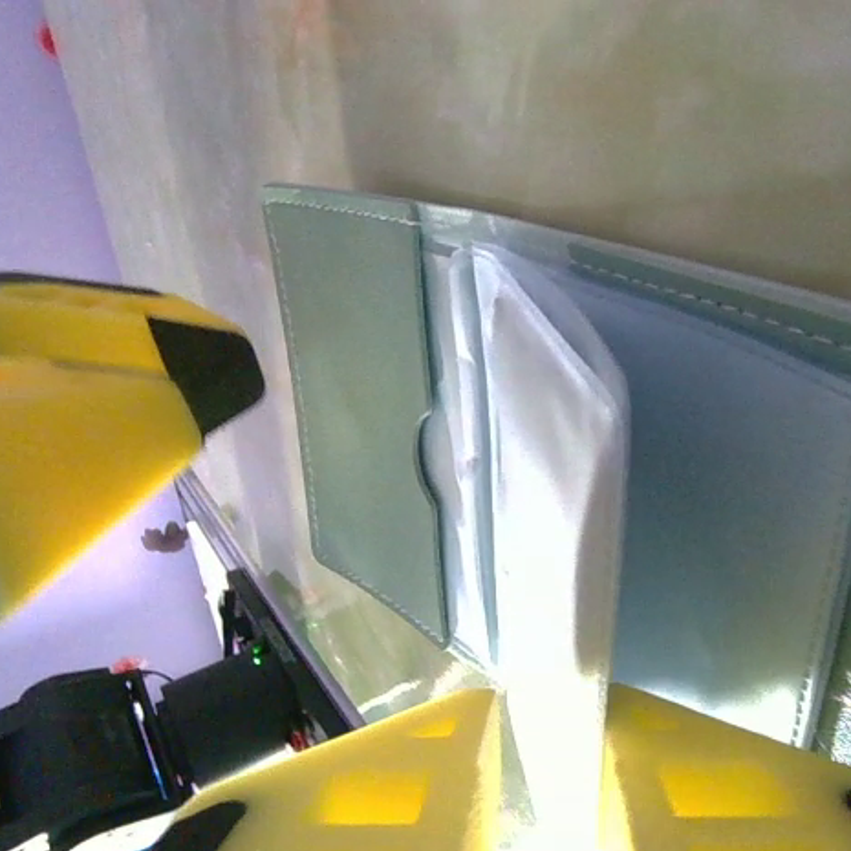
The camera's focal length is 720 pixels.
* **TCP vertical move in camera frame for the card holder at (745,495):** up
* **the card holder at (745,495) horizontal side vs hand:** right
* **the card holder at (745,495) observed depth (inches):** 3
